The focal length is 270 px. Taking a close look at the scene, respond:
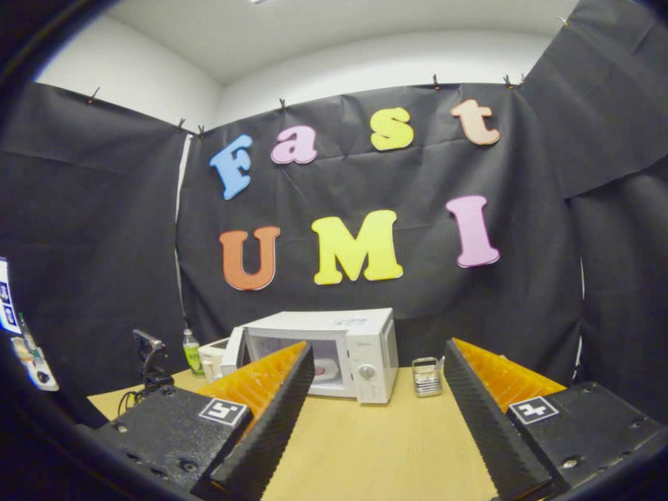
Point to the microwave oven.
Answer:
(321, 355)

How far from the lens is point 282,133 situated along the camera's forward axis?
1.168m

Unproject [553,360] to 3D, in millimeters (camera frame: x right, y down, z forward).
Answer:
(855, 527, 694)

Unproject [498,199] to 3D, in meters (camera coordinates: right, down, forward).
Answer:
(0.621, -0.218, 0.841)

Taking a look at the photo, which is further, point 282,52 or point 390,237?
point 282,52

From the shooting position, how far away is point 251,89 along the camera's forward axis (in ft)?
5.512

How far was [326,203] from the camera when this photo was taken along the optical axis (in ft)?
3.530

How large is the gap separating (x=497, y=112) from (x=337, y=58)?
1322mm

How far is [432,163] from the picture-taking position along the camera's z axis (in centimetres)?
95.9

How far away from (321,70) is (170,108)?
49.16 inches

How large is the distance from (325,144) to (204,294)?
0.957 metres

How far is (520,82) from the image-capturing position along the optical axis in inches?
31.71

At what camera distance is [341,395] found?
2.052 feet

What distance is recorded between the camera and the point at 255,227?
3.737 ft

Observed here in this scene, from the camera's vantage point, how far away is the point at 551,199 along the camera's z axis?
2.496 ft

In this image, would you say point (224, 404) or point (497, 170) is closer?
point (224, 404)

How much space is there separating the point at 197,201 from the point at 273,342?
35.75 inches

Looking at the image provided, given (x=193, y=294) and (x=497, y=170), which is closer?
(x=497, y=170)
